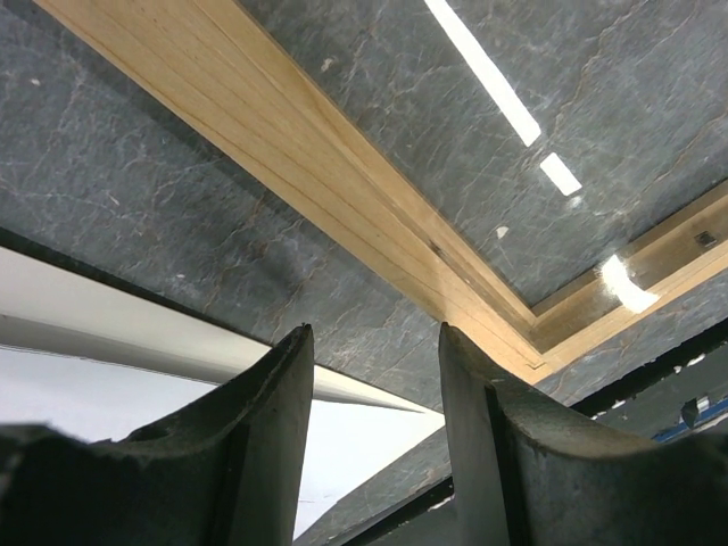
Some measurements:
Which one is farther, camera-wise: the point at (x=135, y=502) or the white sheet at (x=65, y=365)?
=> The white sheet at (x=65, y=365)
Depth estimate for the point at (x=656, y=228), please. Give it in mm.
=> 162 millimeters
Camera-to-point at (x=544, y=446) range, in mm?
=> 60 millimeters
Estimate the distance between the camera and the point at (x=363, y=27). Give it in mm.
=> 105 millimeters
Taking 460 millimeters as the threshold, is the point at (x=594, y=367) beyond it from the camera? Yes or no?
=> No
Find the real distance, not the image one, between the white sheet at (x=65, y=365) and the point at (x=656, y=228). Give it in mm.
=> 188 millimeters
What is the depth value of the point at (x=438, y=237), in mm?
=> 144 millimeters
